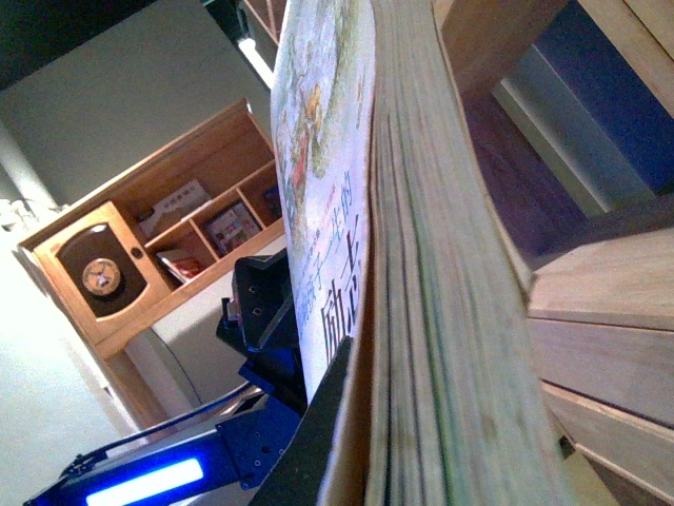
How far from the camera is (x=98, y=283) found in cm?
184.0

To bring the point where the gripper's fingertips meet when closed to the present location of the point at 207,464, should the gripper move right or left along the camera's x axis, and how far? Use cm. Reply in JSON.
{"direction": "left", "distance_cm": 11.1}

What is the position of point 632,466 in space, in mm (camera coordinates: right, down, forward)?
(426, 301, 600)

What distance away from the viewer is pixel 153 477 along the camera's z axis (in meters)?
0.336

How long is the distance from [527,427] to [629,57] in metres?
0.275

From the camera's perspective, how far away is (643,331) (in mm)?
395

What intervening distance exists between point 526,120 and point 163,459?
2.889 feet

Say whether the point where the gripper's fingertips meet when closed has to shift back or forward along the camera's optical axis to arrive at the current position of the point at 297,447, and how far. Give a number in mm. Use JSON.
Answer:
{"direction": "back", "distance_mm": 35}

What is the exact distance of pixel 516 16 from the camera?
1.590 feet

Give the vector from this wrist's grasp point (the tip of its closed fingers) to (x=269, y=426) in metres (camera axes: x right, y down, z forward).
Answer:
(-0.061, 0.109, 0.225)

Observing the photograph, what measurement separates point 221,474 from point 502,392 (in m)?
0.325

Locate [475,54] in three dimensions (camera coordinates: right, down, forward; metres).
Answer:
(0.177, -0.260, 0.532)

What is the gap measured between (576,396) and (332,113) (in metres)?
0.678

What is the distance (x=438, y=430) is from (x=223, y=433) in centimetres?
30.7

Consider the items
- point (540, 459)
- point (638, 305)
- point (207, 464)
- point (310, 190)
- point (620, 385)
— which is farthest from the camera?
point (620, 385)

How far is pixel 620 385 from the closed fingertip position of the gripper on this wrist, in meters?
0.533

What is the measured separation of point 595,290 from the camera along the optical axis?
1.626 ft

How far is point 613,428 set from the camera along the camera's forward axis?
578 millimetres

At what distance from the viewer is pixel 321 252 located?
0.160 m

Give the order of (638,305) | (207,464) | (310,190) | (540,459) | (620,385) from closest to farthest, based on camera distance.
(540,459), (310,190), (207,464), (638,305), (620,385)

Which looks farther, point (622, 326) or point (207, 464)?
point (622, 326)

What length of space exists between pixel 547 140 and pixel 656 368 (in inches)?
23.15

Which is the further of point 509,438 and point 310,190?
point 310,190

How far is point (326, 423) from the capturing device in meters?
0.070

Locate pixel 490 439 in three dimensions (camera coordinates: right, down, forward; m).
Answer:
(0.024, 0.028, 0.064)

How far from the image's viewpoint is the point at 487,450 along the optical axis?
0.064 metres

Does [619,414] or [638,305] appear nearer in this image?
[638,305]
